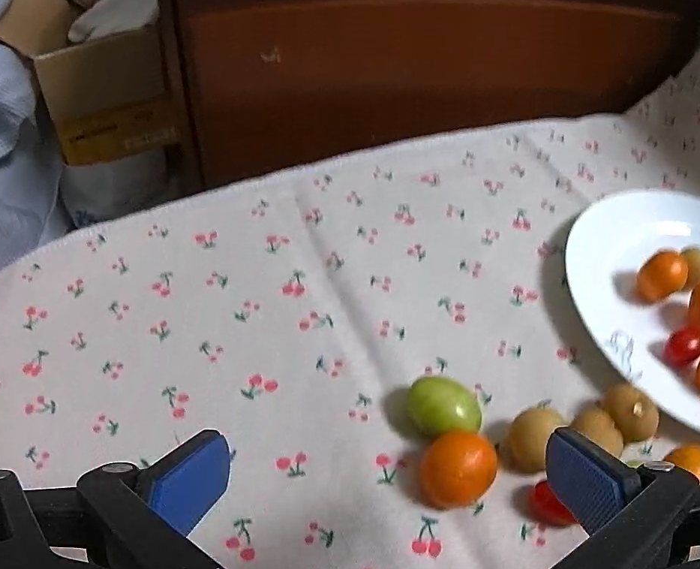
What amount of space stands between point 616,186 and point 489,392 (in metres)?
0.220

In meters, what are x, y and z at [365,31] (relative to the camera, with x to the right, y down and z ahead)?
(0.009, -0.182, 0.375)

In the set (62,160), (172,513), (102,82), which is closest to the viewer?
(172,513)

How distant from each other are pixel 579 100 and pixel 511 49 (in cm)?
9.2

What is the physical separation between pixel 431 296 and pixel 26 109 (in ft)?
1.403

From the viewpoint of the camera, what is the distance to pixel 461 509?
223mm

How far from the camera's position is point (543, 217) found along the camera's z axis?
357 millimetres

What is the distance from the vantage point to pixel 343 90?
408mm

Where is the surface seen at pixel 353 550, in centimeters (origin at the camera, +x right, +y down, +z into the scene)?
(0.0, 10.9, 21.2)

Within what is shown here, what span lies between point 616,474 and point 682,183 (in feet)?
1.284

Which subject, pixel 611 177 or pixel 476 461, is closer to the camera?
pixel 476 461

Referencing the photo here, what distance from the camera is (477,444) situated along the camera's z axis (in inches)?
8.60

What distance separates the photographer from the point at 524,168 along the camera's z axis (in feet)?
1.288

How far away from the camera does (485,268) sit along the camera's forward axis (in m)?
0.323

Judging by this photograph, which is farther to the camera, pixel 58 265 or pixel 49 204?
pixel 49 204

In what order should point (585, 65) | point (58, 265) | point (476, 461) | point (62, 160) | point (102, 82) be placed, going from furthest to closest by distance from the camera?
point (62, 160), point (102, 82), point (585, 65), point (58, 265), point (476, 461)

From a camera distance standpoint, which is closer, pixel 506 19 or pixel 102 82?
pixel 506 19

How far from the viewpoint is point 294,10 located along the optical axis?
13.84 inches

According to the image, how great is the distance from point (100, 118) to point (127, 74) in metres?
0.057

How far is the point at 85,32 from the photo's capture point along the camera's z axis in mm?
574

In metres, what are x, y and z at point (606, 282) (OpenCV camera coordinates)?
(0.151, -0.002, 0.306)

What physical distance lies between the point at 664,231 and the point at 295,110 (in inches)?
11.17

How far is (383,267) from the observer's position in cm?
32.2
